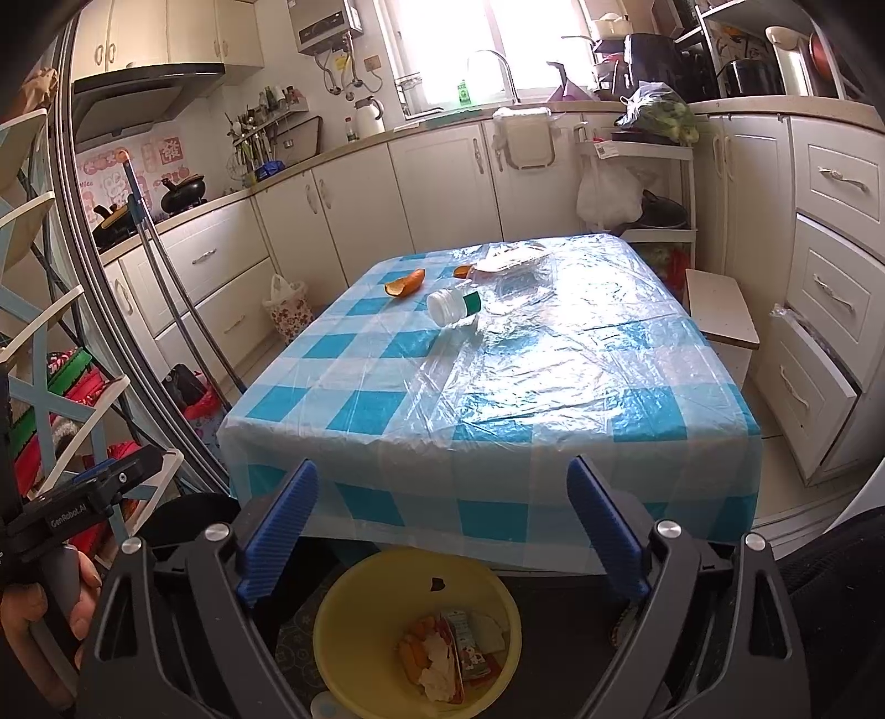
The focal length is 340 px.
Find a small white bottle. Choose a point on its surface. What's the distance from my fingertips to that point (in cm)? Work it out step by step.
Where the fingertips would meet: at (444, 463), depth: about 12.9 cm
Small white bottle: at (456, 303), depth: about 35.4 cm
Forward = object depth - fingertip depth = 35.4 - 12.9 = 22.5 cm
Right of the fingertips: about 1.4 cm
Down from the fingertips: about -10.7 cm
Straight-line distance = sqrt(forward^2 + right^2 + down^2) = sqrt(22.5^2 + 1.4^2 + (-10.7)^2) = 25.0 cm
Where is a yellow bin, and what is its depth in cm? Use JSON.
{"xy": [366, 610], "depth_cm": 35.0}
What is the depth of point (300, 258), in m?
1.491
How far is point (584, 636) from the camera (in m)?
0.379
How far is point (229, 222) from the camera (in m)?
1.212
